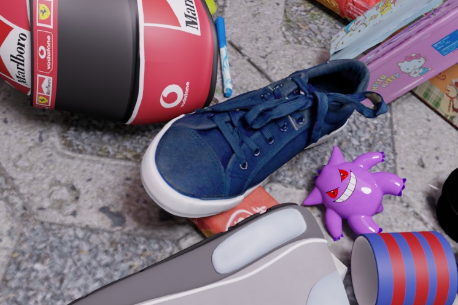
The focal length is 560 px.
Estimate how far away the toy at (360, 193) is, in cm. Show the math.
Endpoints: (382, 152), (335, 241)
Real span ~ 10.6 cm
Apparent span = sqrt((382 - 335)**2 + (241 - 152)**2) = 101 px
Depth = focal length * real span / apparent span = 560 * 10.6 / 101 = 58.8 cm
